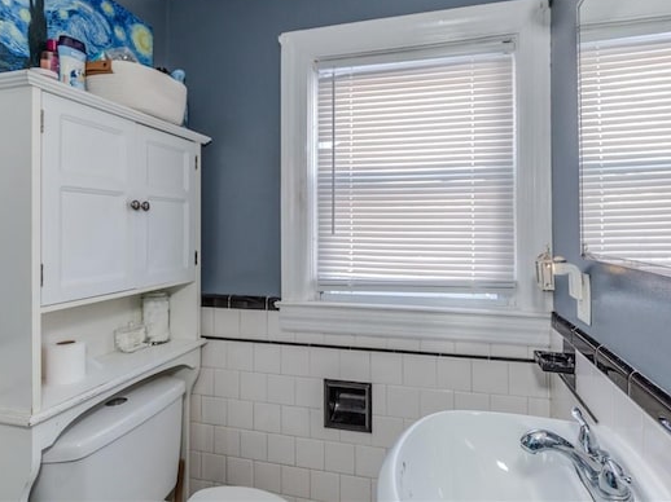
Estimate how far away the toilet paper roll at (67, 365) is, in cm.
120.4
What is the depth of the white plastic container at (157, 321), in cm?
163.5
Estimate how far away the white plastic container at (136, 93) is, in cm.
137.3
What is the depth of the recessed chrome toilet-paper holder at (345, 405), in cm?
157.1
